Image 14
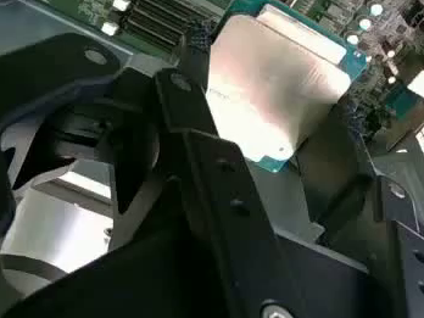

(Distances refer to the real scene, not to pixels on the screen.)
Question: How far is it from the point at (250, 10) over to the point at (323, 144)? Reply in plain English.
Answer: The point at (250, 10) and the point at (323, 144) sit about 4.6 centimetres from each other.

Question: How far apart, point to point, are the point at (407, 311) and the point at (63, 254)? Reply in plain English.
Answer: The distance separating the point at (407, 311) and the point at (63, 254) is roughly 36.2 centimetres.

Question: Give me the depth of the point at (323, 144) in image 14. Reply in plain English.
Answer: The point at (323, 144) in image 14 is at a depth of 14.6 centimetres.

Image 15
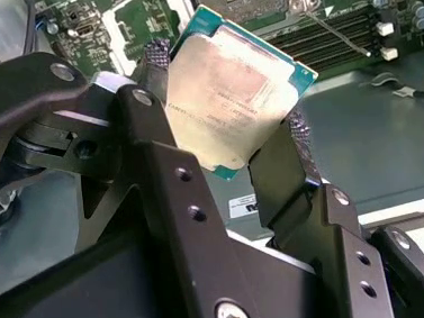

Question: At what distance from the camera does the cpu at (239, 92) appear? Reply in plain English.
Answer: Measured from the camera, the cpu at (239, 92) is 14.0 centimetres away.

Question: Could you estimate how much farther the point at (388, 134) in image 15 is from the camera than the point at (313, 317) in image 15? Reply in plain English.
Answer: The range offset of the point at (388, 134) in image 15 beyond the point at (313, 317) in image 15 is 20.3 centimetres.

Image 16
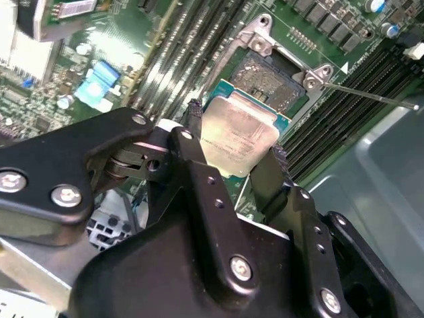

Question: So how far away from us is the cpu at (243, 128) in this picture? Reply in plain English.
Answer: The camera sees the cpu at (243, 128) at a depth of 14.2 centimetres.

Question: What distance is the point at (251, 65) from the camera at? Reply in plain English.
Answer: Measured from the camera, the point at (251, 65) is 18.3 centimetres away.

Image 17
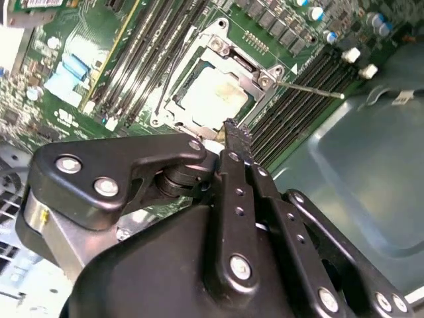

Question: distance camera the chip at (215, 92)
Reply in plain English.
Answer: The chip at (215, 92) sits 20.6 centimetres from the camera.

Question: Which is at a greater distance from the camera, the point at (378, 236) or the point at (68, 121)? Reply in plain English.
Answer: Depth comparison of the point at (378, 236) and the point at (68, 121): the farther is the point at (68, 121).

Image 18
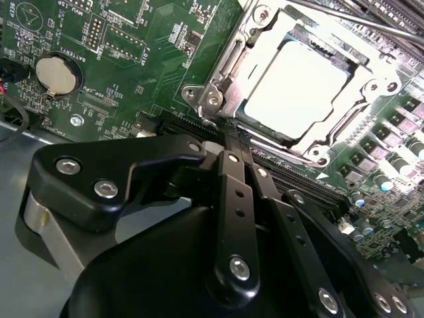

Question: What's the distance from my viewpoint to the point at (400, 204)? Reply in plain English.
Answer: The point at (400, 204) is at a depth of 18.7 centimetres.

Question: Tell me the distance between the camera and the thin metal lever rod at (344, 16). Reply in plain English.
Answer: The range from the camera to the thin metal lever rod at (344, 16) is 12.1 centimetres.

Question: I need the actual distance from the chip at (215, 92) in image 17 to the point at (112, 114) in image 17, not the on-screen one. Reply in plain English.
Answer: The point at (112, 114) in image 17 lies at a distance from the chip at (215, 92) in image 17 of about 8.4 centimetres.

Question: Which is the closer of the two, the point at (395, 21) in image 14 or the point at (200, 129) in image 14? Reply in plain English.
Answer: From the camera's viewpoint, the closer of the point at (395, 21) in image 14 and the point at (200, 129) in image 14 is the point at (200, 129) in image 14.

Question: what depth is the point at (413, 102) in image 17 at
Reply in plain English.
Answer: The point at (413, 102) in image 17 has a depth from the camera of 17.0 centimetres.

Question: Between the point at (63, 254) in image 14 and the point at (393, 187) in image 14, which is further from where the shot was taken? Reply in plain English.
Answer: In terms of distance to the camera, between the point at (393, 187) in image 14 and the point at (63, 254) in image 14 the larger belongs to the point at (63, 254) in image 14.

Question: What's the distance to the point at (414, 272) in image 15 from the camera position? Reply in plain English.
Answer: Seen from the camera, the point at (414, 272) in image 15 lies at a depth of 10.3 centimetres.

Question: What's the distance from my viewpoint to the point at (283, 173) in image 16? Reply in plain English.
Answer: Seen from the camera, the point at (283, 173) in image 16 lies at a depth of 13.3 centimetres.

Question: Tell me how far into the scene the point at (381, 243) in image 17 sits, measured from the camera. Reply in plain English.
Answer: The camera is separated from the point at (381, 243) in image 17 by 13.9 centimetres.

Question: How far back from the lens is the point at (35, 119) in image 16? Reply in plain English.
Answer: The point at (35, 119) in image 16 has a depth from the camera of 21.6 centimetres.

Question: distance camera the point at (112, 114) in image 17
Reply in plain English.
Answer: The z-distance from the camera to the point at (112, 114) in image 17 is 21.0 centimetres.

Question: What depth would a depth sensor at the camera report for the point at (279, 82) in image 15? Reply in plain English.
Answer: The distance from the camera to the point at (279, 82) in image 15 comes out to 14.1 centimetres.

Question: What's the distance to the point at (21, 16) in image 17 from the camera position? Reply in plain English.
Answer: The z-distance from the camera to the point at (21, 16) in image 17 is 13.3 centimetres.

